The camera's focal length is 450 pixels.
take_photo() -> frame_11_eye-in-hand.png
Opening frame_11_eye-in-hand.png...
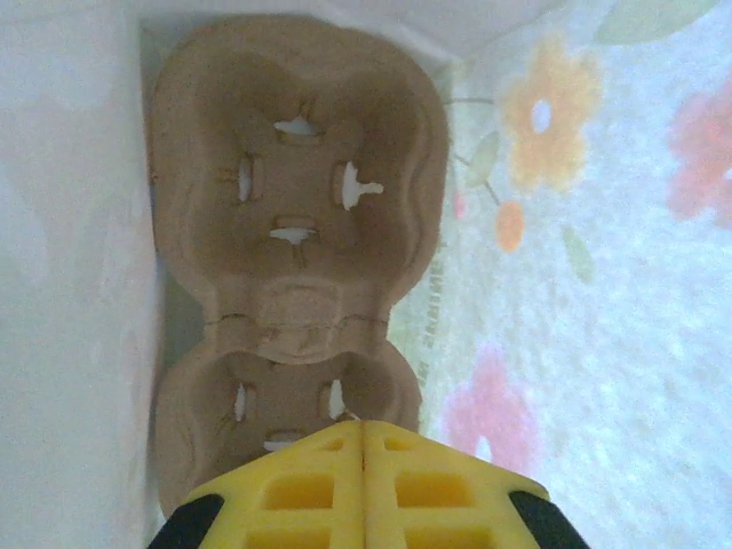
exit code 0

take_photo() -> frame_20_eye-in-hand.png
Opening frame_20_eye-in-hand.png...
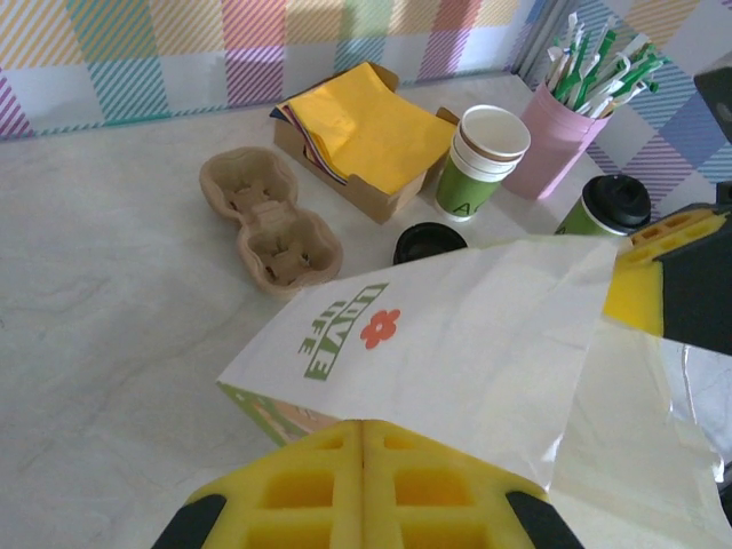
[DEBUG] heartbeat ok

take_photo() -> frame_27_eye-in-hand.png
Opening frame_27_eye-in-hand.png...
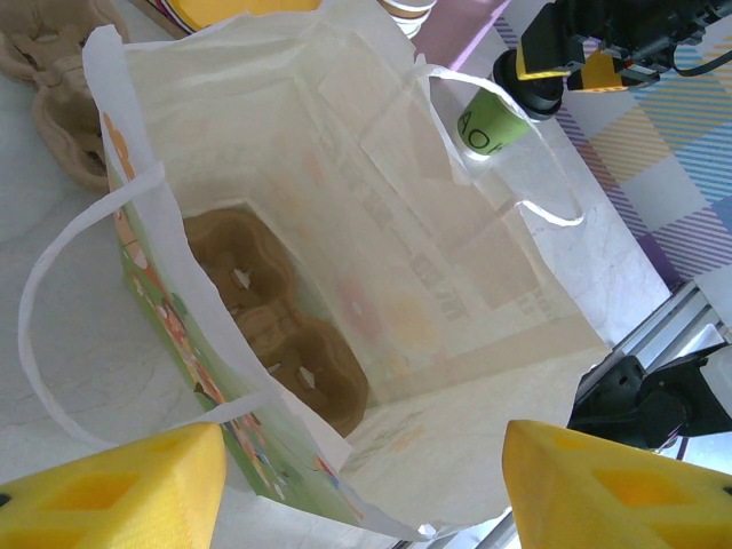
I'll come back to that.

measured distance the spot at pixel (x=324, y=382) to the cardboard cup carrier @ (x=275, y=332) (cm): 6.2
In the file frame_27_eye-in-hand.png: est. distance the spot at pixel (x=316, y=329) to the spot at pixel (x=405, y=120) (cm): 20.5
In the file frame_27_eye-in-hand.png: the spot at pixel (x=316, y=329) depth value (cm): 37.4
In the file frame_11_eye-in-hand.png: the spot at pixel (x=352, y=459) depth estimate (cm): 7.3
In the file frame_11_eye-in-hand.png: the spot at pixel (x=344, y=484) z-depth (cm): 6.6
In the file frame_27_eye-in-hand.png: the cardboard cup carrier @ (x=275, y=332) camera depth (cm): 36.1
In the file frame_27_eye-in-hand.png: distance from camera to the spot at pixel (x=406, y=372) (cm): 31.8
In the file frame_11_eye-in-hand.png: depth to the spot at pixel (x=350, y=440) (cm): 8.0
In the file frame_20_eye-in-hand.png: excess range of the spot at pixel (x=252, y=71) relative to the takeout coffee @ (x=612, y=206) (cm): 11.9
